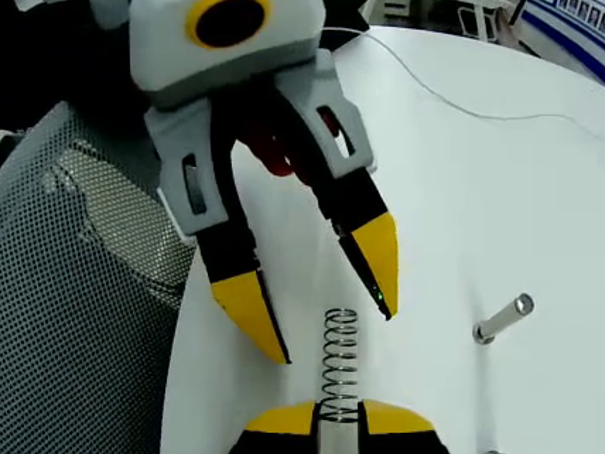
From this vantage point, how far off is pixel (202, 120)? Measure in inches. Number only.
4.5
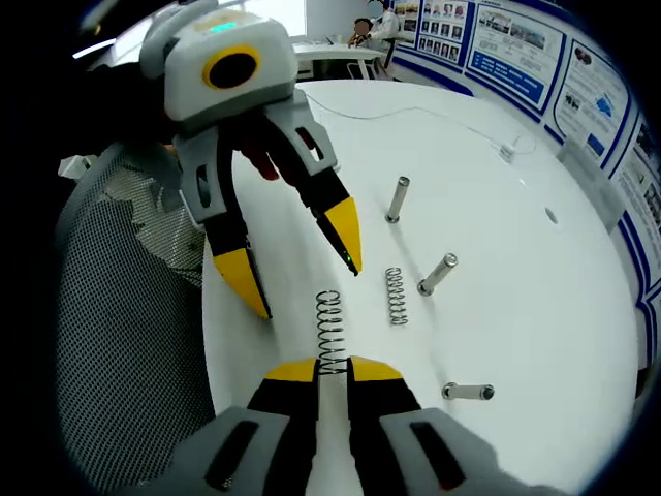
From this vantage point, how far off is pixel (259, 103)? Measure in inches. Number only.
4.1
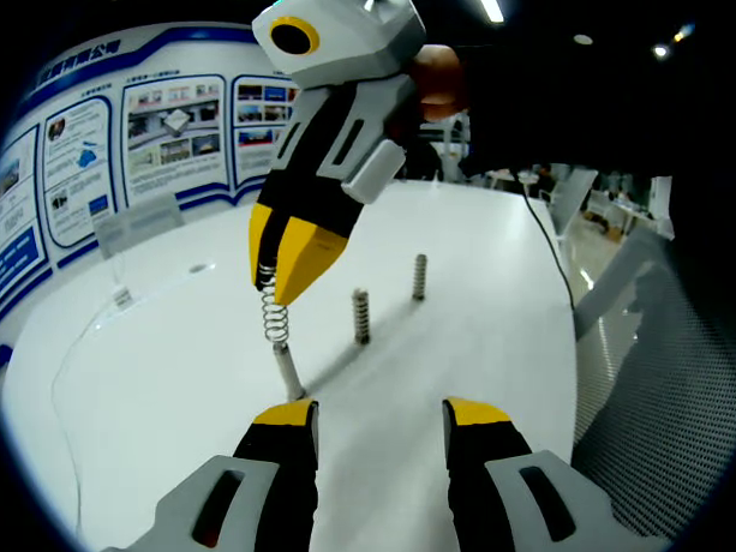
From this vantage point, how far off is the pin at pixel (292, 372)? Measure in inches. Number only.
6.6
